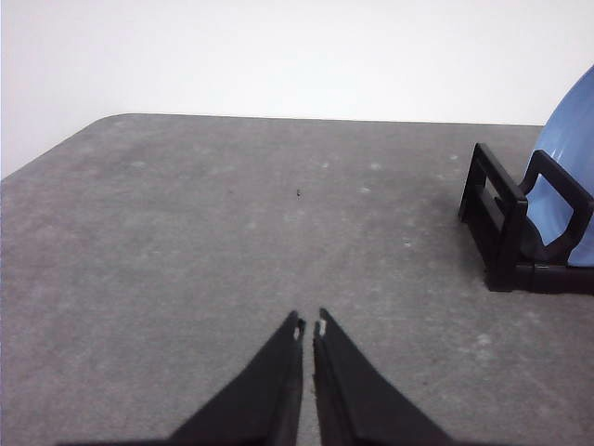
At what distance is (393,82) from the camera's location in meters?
0.678

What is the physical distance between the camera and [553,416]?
23.4 centimetres

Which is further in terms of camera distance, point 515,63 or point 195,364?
point 515,63

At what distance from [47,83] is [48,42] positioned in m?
0.068

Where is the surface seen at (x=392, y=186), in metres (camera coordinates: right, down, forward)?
(0.096, -0.042, 0.488)

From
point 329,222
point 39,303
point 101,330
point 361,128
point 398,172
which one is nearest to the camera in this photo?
point 101,330

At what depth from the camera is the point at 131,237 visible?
1.276ft

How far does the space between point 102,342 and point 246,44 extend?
52.8cm

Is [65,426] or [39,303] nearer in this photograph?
[65,426]

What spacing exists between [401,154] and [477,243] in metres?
0.225

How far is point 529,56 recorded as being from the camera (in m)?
0.644

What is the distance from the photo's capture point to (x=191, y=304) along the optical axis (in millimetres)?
311

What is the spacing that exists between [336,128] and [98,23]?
0.405 m

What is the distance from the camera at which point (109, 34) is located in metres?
0.669

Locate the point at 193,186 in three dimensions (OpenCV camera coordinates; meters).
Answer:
(-0.132, -0.041, 0.482)

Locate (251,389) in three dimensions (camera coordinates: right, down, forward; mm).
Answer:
(-11, 33, 83)

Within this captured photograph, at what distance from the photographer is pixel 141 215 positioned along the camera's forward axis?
1.392ft

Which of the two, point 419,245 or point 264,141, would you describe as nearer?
point 419,245

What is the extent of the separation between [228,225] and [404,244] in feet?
0.549

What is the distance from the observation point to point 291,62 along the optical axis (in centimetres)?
67.5

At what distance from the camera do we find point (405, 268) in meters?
0.350

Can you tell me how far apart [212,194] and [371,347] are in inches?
10.47

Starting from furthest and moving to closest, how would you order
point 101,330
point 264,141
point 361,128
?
point 361,128, point 264,141, point 101,330
